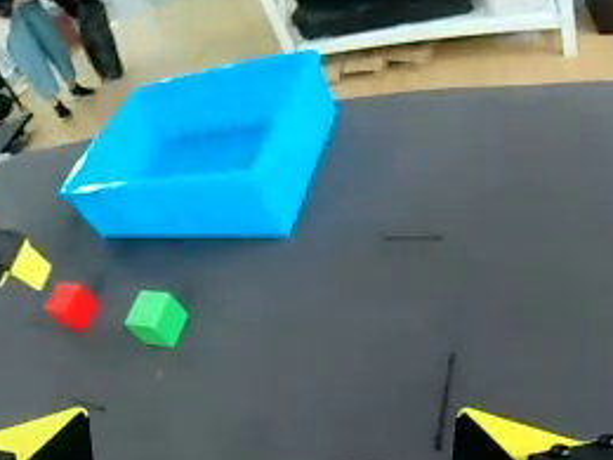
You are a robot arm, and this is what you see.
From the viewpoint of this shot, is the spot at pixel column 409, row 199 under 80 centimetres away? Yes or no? yes
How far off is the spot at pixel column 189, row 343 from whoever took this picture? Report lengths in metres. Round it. about 0.36 metres
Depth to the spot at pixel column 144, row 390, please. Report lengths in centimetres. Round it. about 34 centimetres
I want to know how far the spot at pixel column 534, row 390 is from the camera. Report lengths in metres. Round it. about 0.24 metres
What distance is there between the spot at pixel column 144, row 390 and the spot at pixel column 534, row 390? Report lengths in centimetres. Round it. about 26 centimetres
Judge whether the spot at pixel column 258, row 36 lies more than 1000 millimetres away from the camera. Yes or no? yes
